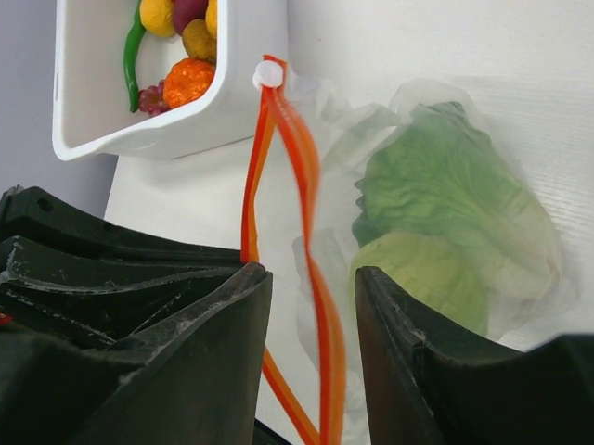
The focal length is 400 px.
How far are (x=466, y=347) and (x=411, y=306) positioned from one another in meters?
0.028

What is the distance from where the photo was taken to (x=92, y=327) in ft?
0.669

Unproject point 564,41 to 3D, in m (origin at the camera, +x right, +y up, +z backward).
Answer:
(0.237, 0.161, -0.338)

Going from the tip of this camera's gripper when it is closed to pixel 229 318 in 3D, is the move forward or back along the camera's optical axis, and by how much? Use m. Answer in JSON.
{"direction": "back", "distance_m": 0.054}

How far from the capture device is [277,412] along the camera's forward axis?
0.483 meters

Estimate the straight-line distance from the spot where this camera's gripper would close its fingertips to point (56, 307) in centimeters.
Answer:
12.4

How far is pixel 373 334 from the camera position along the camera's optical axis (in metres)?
0.109

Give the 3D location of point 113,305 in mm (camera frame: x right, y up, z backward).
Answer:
(-92, -42, -205)

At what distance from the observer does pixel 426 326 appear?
0.084 m

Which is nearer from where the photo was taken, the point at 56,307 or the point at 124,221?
the point at 56,307

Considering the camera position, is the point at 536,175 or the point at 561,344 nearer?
the point at 561,344

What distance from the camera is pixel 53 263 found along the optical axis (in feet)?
0.601

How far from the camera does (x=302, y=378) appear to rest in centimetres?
46.3

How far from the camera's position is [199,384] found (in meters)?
0.070

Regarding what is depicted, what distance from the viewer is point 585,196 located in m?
0.321

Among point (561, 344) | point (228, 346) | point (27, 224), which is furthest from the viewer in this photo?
point (27, 224)

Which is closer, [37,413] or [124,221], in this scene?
[37,413]

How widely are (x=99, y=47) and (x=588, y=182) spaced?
63.2cm

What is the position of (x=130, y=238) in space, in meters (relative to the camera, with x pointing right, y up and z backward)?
(-0.088, -0.009, -0.217)

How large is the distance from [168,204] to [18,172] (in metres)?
0.244

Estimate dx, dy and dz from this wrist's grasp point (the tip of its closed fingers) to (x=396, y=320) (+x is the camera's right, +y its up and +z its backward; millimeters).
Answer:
(17, -5, 60)

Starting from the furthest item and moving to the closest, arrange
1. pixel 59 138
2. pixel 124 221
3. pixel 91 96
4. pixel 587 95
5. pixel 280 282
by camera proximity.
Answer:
1. pixel 124 221
2. pixel 91 96
3. pixel 59 138
4. pixel 280 282
5. pixel 587 95

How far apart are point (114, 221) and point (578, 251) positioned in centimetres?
67.5

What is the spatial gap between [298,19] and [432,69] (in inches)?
7.82

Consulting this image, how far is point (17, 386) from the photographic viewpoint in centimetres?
3.3

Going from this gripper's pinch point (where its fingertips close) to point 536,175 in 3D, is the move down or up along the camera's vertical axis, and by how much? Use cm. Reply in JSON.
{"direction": "up", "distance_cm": 5.9}

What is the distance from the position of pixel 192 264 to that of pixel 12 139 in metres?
0.569
